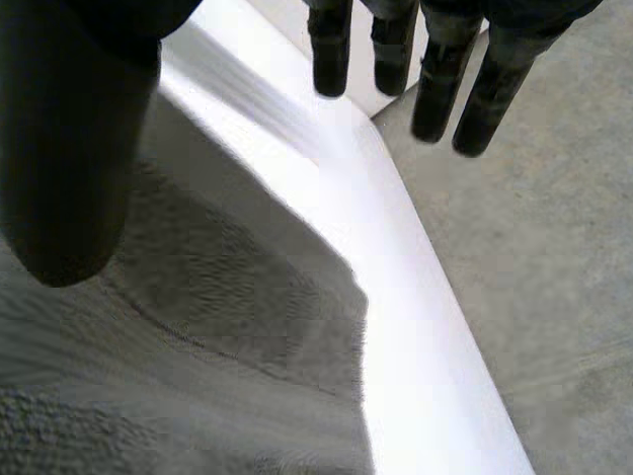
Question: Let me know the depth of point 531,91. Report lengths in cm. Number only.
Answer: 64.6

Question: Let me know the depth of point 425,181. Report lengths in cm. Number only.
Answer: 72.3

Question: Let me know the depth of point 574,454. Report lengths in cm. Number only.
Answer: 47.9

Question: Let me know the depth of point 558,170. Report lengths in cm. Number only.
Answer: 58.4

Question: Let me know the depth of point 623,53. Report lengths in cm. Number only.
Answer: 57.5

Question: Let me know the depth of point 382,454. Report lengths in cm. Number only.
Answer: 28.3

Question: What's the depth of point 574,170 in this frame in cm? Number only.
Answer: 57.0

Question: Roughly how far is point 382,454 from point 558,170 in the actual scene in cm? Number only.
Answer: 50.1

